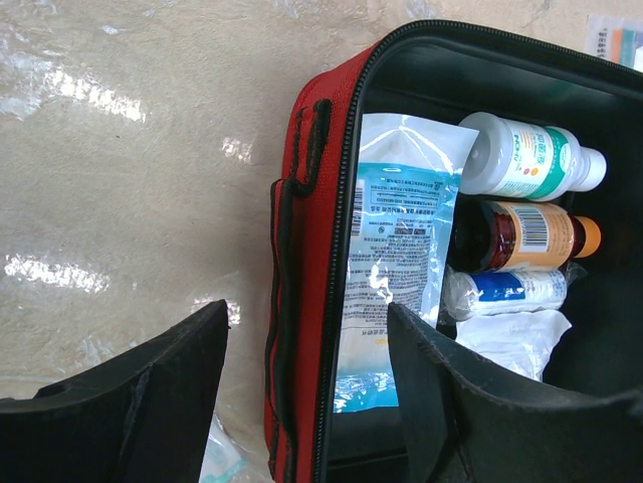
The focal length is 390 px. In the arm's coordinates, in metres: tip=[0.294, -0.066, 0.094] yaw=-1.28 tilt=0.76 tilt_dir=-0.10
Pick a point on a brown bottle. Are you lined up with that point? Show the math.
Brown bottle: at (498, 235)
Going straight down, the gripper lands at: (288, 292)
Gap right in the picture ≈ 0.122 m
Gap up in the picture ≈ 0.020 m
Picture right, in the arm's axes = (cos(yaw), sin(yaw)) = (cos(-1.28), sin(-1.28)) = (0.287, -0.958)
Picture up, in the arm's axes = (-sin(yaw), cos(yaw)) = (0.958, 0.287)
Move = gap right · picture right + gap up · picture up = 0.122 · (0.287, -0.958) + 0.020 · (0.958, 0.287) = (0.054, -0.111) m
New position = tip + move = (0.294, -0.066) + (0.054, -0.111) = (0.348, -0.177) m
Distance to move = √(0.054² + (-0.111)²) = 0.123 m
Lined up (within 0.02 m)? 0.123 ≥ 0.02, so no
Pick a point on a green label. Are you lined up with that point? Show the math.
Green label: at (561, 160)
Going straight down, the gripper lands at: (288, 292)
Gap right in the picture ≈ 0.161 m
Gap up in the picture ≈ 0.063 m
Picture right, in the arm's axes = (cos(yaw), sin(yaw)) = (cos(-1.28), sin(-1.28)) = (0.287, -0.958)
Picture up, in the arm's axes = (-sin(yaw), cos(yaw)) = (0.958, 0.287)
Move = gap right · picture right + gap up · picture up = 0.161 · (0.287, -0.958) + 0.063 · (0.958, 0.287) = (0.107, -0.136) m
New position = tip + move = (0.294, -0.066) + (0.107, -0.136) = (0.401, -0.202) m
Distance to move = √(0.107² + (-0.136)²) = 0.173 m
Lined up (within 0.02 m)? 0.173 ≥ 0.02, so no
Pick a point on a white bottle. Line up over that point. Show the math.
White bottle: at (518, 160)
Going straight down, the gripper lands at: (288, 292)
Gap right in the picture ≈ 0.129 m
Gap up in the picture ≈ 0.061 m
Picture right, in the arm's axes = (cos(yaw), sin(yaw)) = (cos(-1.28), sin(-1.28)) = (0.287, -0.958)
Picture up, in the arm's axes = (-sin(yaw), cos(yaw)) = (0.958, 0.287)
Move = gap right · picture right + gap up · picture up = 0.129 · (0.287, -0.958) + 0.061 · (0.958, 0.287) = (0.095, -0.106) m
New position = tip + move = (0.294, -0.066) + (0.095, -0.106) = (0.389, -0.172) m
Distance to move = √(0.095² + (-0.106)²) = 0.142 m
Already lined up (within 0.02 m)? 0.142 ≥ 0.02, so no
